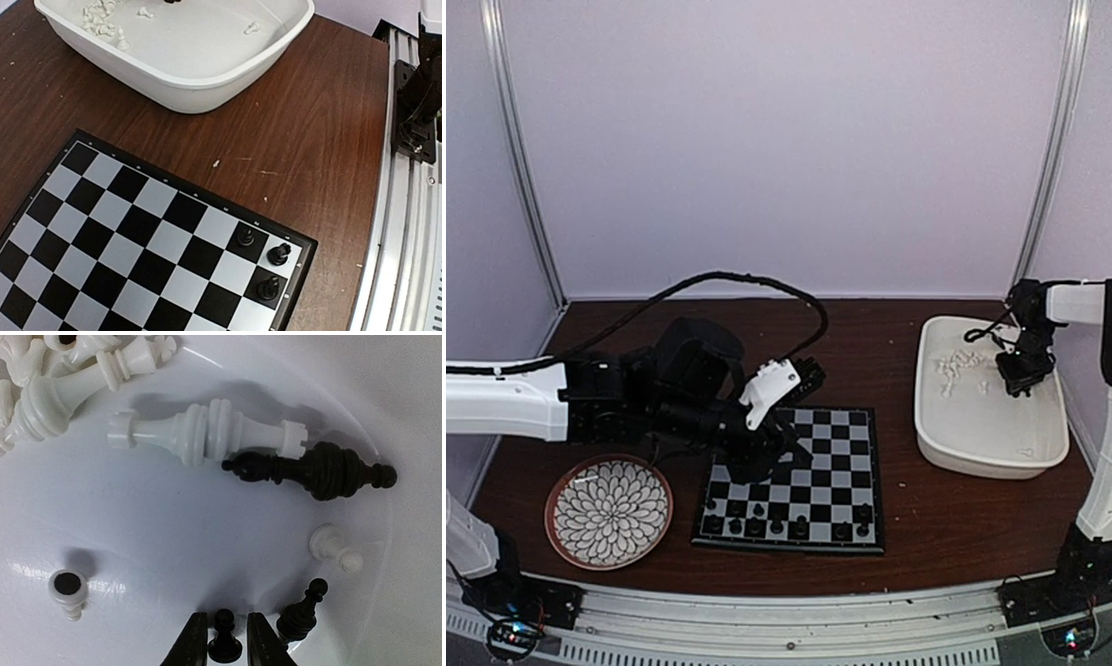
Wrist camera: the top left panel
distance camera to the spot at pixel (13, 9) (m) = 0.484
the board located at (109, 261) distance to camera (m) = 0.260
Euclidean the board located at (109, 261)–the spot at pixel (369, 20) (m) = 0.605
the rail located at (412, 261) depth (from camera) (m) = 0.294
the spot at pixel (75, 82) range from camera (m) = 0.385
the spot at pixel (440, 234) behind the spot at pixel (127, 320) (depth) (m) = 0.076
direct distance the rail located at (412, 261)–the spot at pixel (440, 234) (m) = 0.061
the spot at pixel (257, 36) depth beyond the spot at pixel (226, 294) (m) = 0.198
